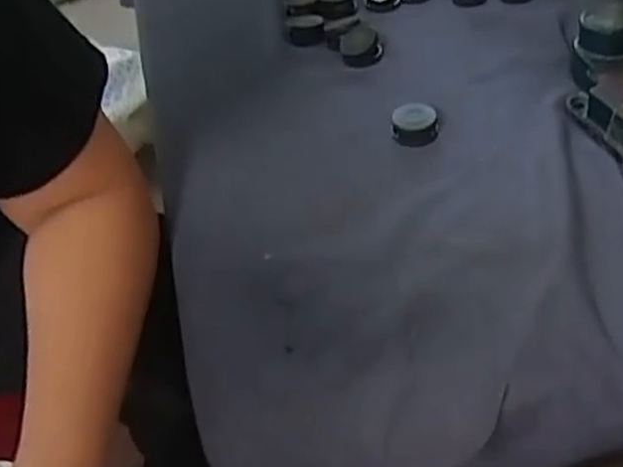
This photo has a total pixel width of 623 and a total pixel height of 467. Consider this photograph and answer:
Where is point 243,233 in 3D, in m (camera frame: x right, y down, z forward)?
(-0.042, 0.000, 0.496)

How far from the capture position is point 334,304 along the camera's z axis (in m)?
0.44

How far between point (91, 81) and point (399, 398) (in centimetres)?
28.7

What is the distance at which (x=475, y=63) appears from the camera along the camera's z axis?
61.0cm

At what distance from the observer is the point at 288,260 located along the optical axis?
1.531ft

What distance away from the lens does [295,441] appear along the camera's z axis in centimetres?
37.6

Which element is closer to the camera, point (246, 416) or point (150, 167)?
point (246, 416)

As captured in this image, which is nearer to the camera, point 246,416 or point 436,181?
point 246,416

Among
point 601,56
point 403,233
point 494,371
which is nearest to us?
point 494,371

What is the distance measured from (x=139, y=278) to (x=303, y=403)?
12.9 cm

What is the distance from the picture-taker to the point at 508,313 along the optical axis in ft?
1.34

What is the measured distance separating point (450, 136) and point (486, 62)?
0.367 ft

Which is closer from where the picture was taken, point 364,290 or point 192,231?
point 364,290

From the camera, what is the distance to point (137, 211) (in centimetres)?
50.0

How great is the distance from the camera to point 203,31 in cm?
72.6

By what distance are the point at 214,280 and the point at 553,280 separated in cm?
20.7

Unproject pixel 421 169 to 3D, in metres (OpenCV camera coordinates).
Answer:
(0.076, -0.044, 0.513)

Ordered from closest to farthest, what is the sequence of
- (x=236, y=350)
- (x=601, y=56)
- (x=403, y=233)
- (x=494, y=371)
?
(x=494, y=371) < (x=236, y=350) < (x=403, y=233) < (x=601, y=56)

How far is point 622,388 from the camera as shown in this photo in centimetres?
37.4

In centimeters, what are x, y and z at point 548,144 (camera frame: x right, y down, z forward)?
(16.5, -6.2, 51.1)

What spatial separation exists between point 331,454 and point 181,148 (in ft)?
0.94

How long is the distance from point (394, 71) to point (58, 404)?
36.9 cm

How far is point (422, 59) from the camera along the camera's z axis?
2.047ft
